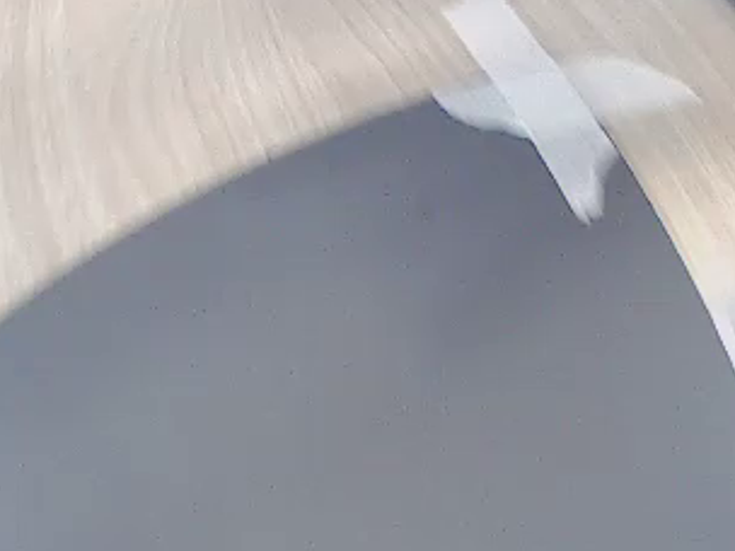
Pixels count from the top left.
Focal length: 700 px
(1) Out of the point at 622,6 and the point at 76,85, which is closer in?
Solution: point at 76,85
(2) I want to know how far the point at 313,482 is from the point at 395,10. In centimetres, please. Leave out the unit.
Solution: 17.8
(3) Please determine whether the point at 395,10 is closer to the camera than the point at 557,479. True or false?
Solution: false
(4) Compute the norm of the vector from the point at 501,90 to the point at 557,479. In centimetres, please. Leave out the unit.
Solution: 13.9
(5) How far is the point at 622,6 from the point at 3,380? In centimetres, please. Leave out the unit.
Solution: 29.4
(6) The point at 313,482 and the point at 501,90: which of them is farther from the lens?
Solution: point at 501,90
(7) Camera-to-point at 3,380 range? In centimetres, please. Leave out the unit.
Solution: 19.3
